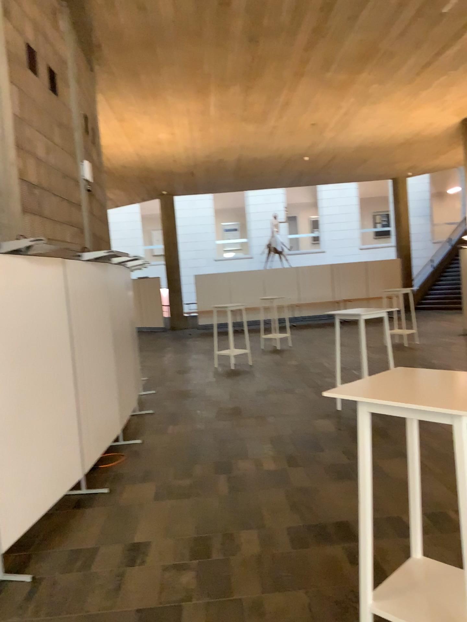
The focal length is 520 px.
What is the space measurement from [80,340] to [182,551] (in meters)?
2.03

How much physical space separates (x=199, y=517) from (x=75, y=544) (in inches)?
32.5

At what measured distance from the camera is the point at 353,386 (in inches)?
80.4

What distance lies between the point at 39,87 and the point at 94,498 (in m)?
3.52

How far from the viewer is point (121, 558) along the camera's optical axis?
3.13 meters

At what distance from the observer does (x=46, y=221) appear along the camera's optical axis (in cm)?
456

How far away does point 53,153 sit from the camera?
4.90 metres

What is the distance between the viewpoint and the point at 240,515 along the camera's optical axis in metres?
3.57

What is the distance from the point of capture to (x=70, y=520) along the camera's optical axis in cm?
368

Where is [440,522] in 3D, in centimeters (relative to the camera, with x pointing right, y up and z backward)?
(129, -136, -321)

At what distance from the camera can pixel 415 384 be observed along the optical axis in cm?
208

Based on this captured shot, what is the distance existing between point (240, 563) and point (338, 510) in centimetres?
85

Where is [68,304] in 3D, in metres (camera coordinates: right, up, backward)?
(-1.35, 0.00, -4.25)

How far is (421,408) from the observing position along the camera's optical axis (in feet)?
5.92

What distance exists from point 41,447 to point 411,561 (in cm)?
246

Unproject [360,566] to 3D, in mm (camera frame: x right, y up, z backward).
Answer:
(501, -1030, -2029)

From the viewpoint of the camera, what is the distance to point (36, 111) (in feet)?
14.7
